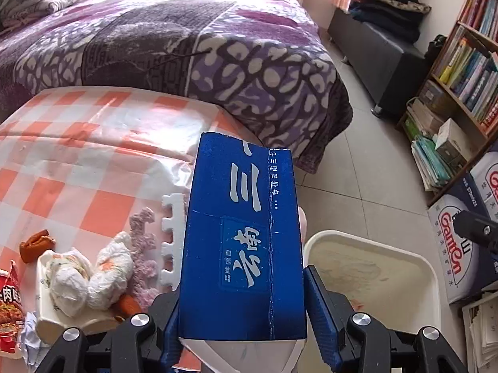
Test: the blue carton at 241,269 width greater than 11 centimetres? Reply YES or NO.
NO
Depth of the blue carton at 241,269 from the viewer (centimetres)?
10.0 centimetres
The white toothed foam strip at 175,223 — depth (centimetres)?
23.8 centimetres
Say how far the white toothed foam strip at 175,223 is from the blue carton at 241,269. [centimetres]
15.6 centimetres
